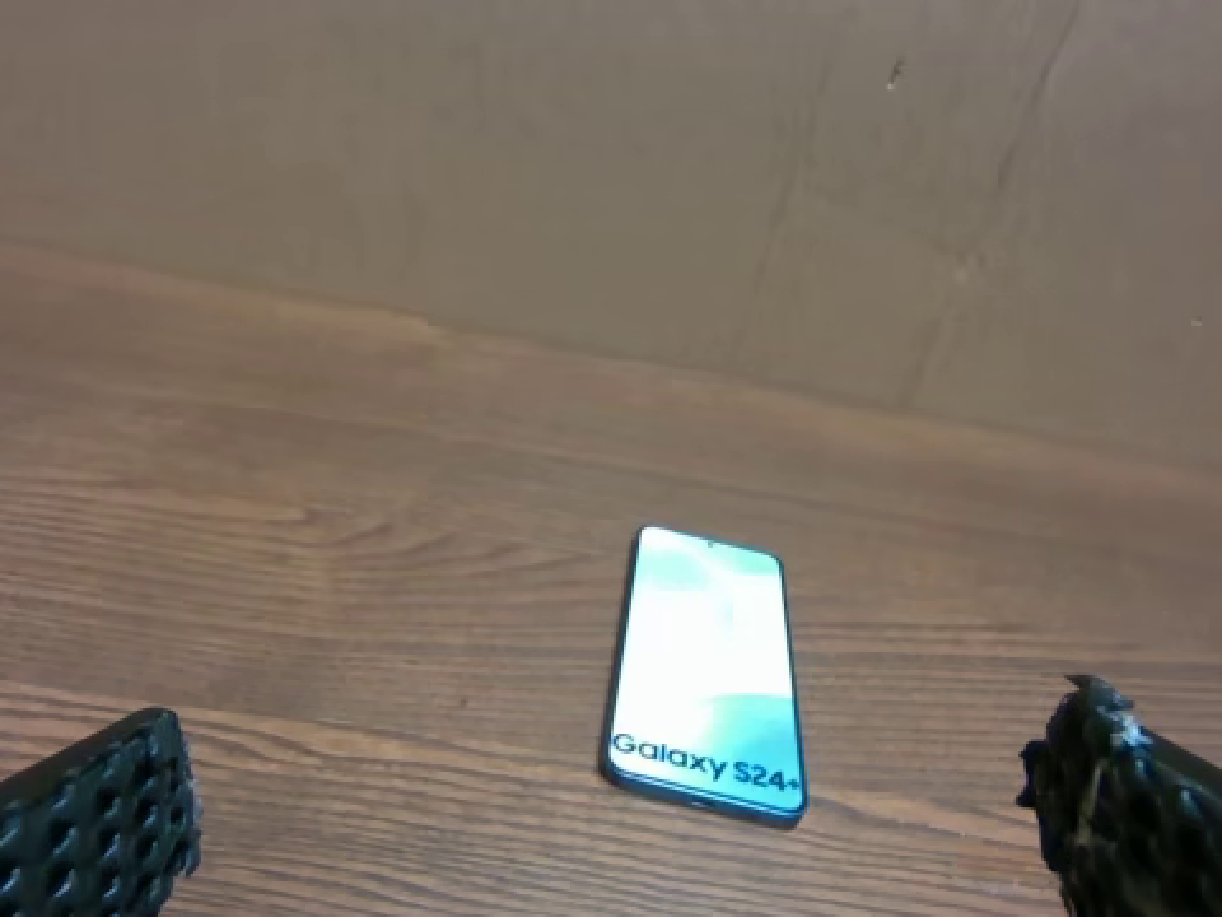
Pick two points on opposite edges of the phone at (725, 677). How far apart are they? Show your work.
True size ≈ 7.4 cm
Endpoints: (617, 660), (796, 689)
Size in pixels = √((796 - 617)² + (689 - 660)²) = 181 px
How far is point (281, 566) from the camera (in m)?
0.35
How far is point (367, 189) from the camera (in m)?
0.54
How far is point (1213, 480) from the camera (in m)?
0.66
